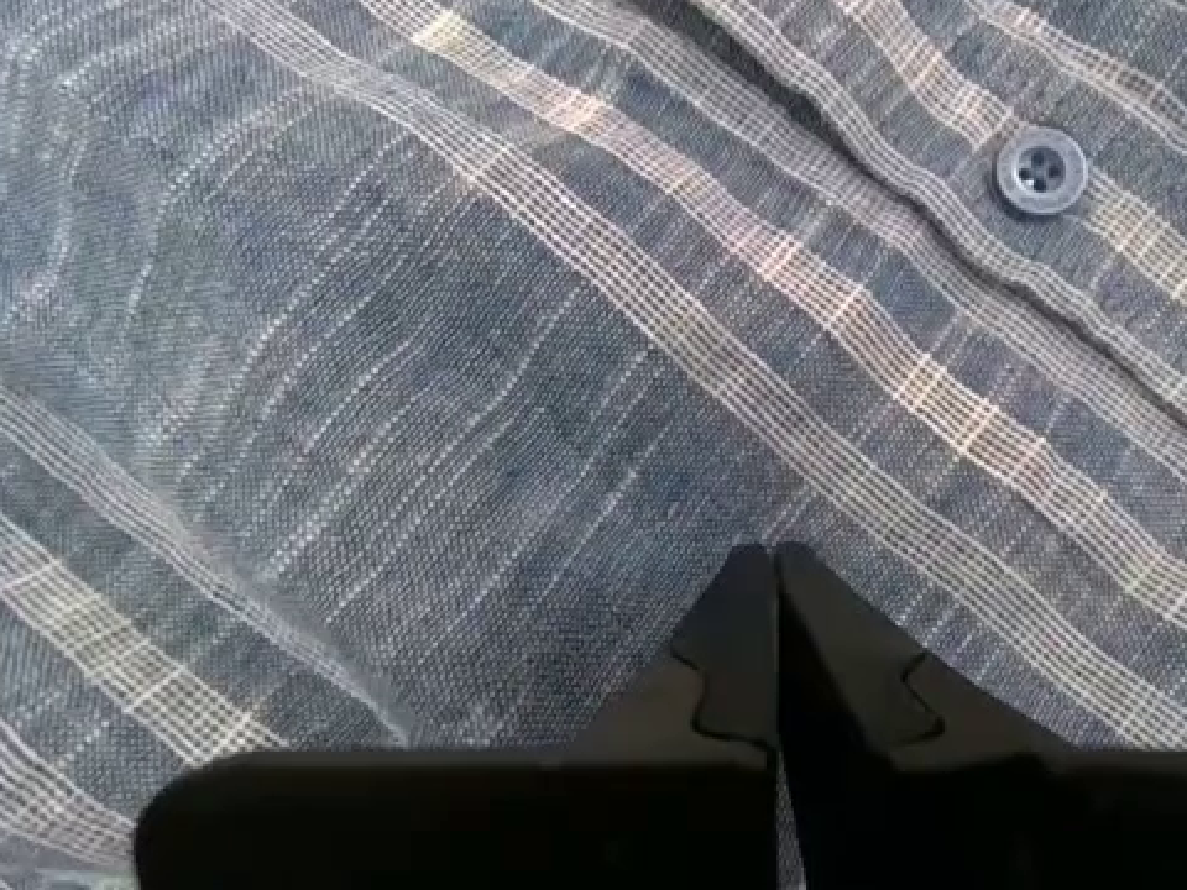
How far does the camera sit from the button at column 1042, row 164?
0.127 m
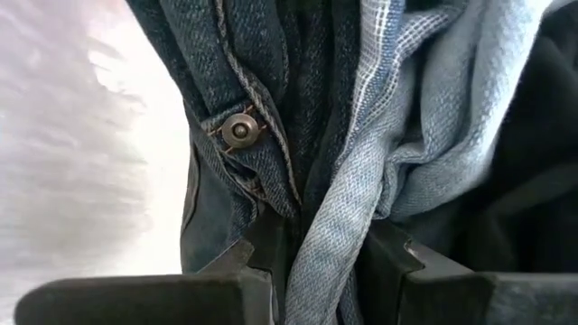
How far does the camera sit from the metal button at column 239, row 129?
0.087 m
